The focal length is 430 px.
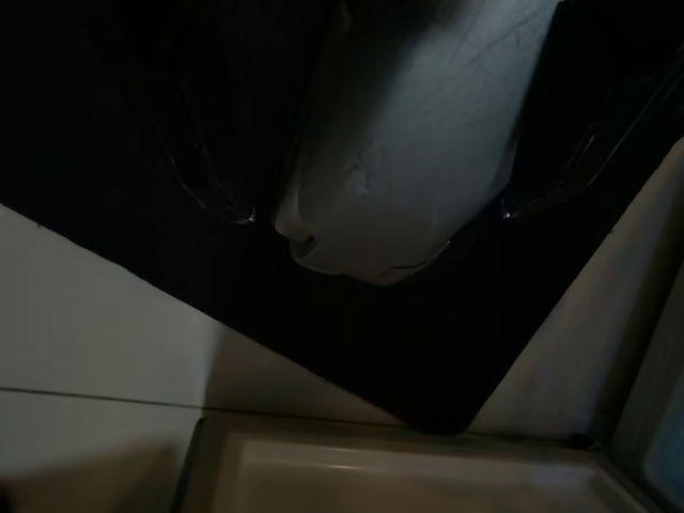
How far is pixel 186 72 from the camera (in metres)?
0.063

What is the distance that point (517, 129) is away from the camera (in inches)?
3.45

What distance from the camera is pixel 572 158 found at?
0.081 meters

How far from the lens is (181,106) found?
0.065 meters

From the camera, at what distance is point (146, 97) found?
0.063 m

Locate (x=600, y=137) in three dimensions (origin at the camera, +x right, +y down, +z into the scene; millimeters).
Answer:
(46, -23, 75)

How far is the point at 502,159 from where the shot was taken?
3.76 inches

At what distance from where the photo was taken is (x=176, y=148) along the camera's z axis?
2.87 inches

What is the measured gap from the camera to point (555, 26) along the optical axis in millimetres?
69

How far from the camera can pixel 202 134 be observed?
0.071 metres
